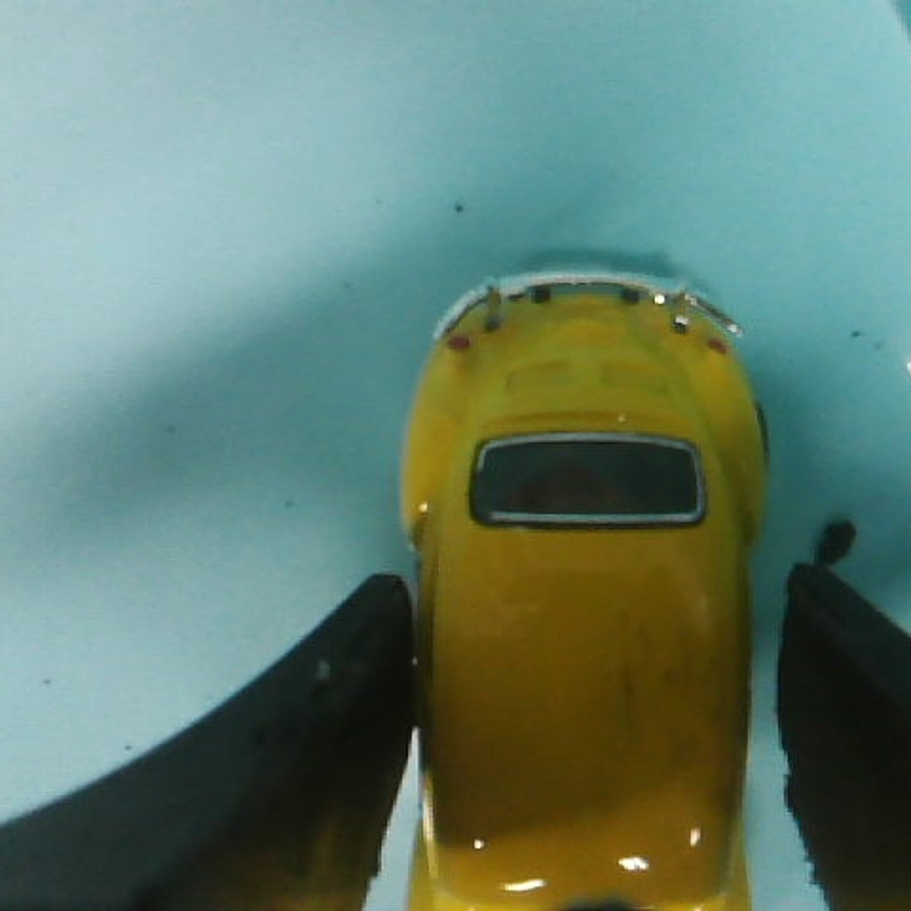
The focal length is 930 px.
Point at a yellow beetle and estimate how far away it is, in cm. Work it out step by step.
Position in the image: (583, 625)
Endpoints: (418, 592), (750, 592)
Size in pixels = 750 - 418 = 332 px
Physical size ≈ 3.7 cm
Depth = focal length · physical size / size in pixels = 930 · 3.7 / 332 = 10.4 cm
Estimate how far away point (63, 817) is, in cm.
6.0
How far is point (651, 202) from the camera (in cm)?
12.7
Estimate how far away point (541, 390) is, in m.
0.108
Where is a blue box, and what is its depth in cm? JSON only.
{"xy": [207, 226], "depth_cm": 12.7}
